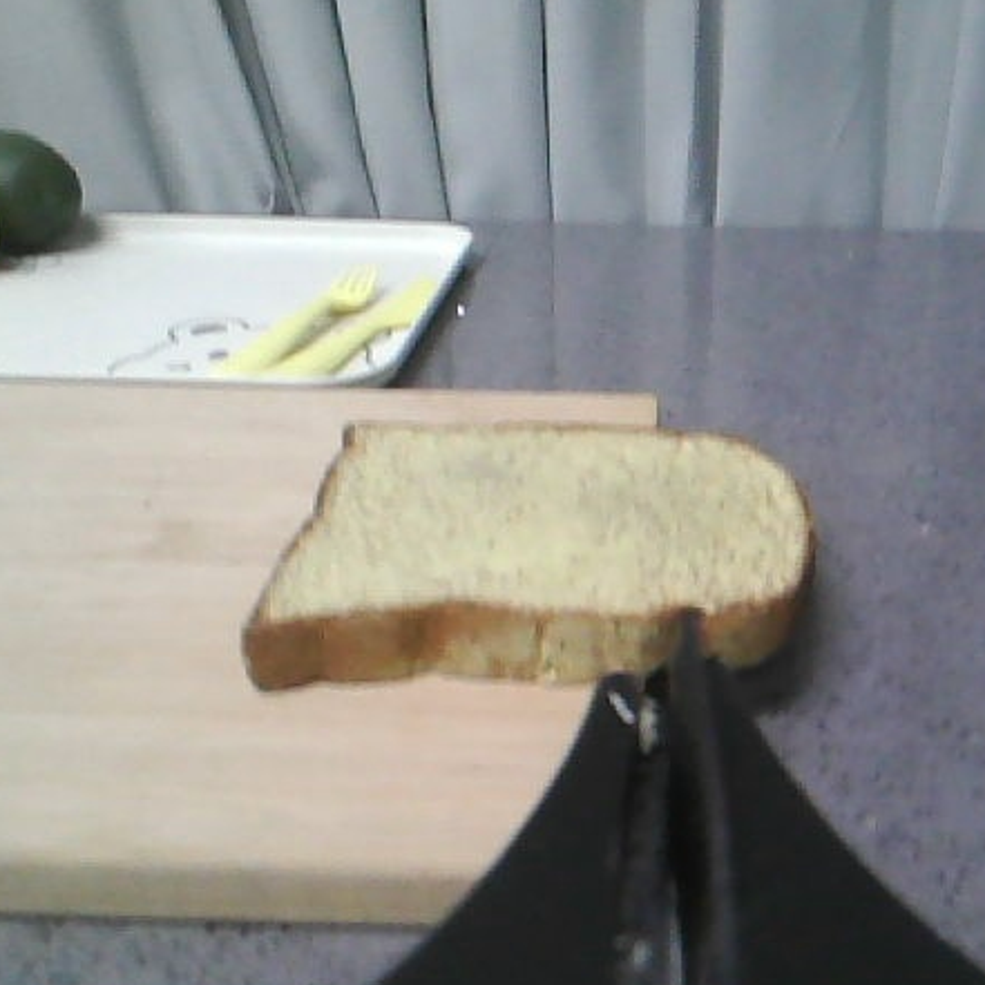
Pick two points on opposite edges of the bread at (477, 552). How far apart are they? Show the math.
Real size ≈ 13.9 cm
Opposite edges: (282, 558), (811, 543)
Apparent size = √((811 − 282)² + (558 − 543)²) = 529 px
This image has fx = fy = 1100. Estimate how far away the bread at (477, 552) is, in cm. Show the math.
Distance from the camera = focal length × real size ÷ apparent size = 1100 × 13.9 ÷ 529 = 28.9 cm
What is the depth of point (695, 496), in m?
0.318
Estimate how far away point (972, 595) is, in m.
0.334
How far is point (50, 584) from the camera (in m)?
0.301
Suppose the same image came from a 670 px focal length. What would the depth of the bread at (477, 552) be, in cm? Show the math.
Distance from the camera = focal length × real size ÷ apparent size = 670 × 13.9 ÷ 529 = 17.6 cm
